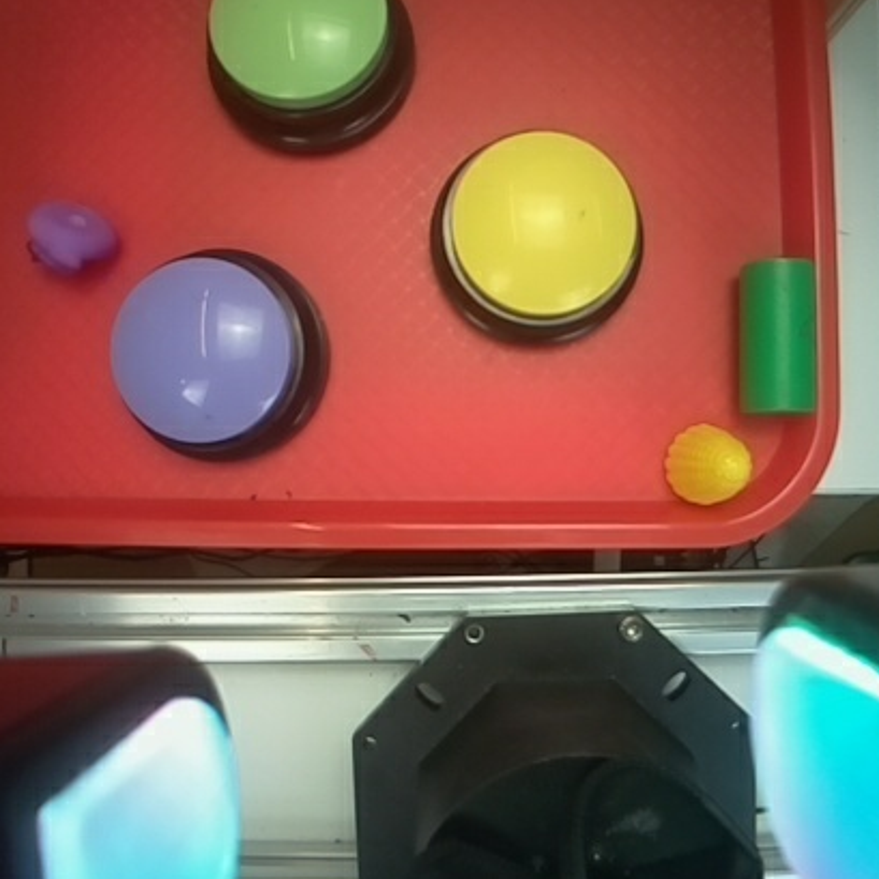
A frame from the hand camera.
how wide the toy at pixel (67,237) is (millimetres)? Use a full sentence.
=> The width of the toy at pixel (67,237) is 32 mm.
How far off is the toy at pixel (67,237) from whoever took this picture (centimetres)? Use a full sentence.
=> In camera coordinates, the toy at pixel (67,237) has a depth of 27.9 cm.
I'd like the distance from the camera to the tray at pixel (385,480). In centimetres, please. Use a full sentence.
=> Seen from the camera, the tray at pixel (385,480) lies at a depth of 30.3 cm.
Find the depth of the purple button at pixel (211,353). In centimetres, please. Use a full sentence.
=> Along the camera's viewing axis, the purple button at pixel (211,353) is 27.0 cm out.
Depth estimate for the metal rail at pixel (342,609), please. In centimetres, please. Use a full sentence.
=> Relative to the camera, the metal rail at pixel (342,609) sits at a depth of 29.5 cm.
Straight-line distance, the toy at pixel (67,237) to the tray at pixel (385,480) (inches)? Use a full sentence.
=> Between the toy at pixel (67,237) and the tray at pixel (385,480), the distance is 6.4 in.
